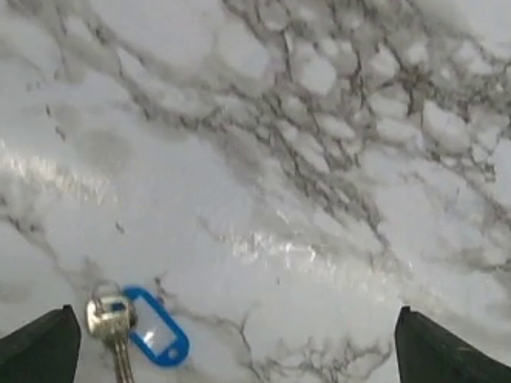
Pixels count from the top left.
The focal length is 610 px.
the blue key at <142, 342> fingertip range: 17 centimeters
